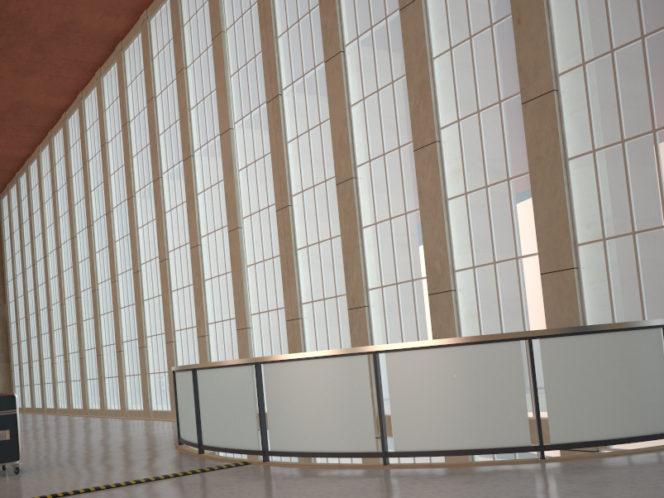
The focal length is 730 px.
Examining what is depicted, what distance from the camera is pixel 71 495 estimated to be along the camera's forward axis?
400 inches

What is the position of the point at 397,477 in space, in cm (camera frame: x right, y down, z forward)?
(86, 300, 943)

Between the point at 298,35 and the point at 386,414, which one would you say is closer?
the point at 386,414

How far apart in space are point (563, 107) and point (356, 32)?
731 centimetres

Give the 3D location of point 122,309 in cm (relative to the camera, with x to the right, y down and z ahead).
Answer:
(-1033, 299, 3563)

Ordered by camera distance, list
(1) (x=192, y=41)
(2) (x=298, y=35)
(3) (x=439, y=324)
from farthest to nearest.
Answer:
(1) (x=192, y=41), (2) (x=298, y=35), (3) (x=439, y=324)

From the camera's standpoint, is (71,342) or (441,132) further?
(71,342)

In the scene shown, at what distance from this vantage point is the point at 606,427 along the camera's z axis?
9.90 meters

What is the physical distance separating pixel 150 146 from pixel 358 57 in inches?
580

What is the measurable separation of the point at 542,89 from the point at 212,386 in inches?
342

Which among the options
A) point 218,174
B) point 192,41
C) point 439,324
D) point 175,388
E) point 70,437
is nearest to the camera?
point 175,388

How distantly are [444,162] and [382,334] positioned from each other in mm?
4770

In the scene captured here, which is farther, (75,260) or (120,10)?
(75,260)

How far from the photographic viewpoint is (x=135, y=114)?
3397 cm

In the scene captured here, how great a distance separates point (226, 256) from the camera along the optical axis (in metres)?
26.5

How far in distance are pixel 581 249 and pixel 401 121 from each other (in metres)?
6.23

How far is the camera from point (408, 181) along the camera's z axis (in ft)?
60.5

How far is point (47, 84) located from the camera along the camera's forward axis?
39.0m

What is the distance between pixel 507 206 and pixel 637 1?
444cm

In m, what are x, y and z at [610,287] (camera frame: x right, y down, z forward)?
(5.15, 0.72, 13.75)

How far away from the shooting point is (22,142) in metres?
47.4

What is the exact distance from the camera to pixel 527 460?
32.2ft

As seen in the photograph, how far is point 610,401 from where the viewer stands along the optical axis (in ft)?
32.7
